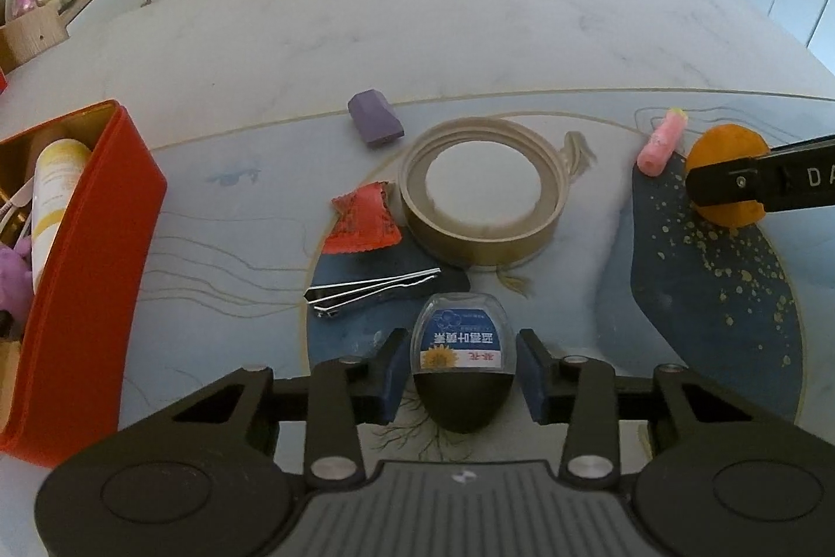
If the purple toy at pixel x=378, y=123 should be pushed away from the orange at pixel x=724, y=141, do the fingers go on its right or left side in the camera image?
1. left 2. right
2. right
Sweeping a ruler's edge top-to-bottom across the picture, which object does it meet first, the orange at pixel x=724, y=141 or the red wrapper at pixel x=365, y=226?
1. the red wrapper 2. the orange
2. the orange
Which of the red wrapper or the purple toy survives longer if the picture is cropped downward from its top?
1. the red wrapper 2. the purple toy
1. the red wrapper
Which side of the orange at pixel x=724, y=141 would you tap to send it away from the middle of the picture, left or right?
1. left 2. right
1. left
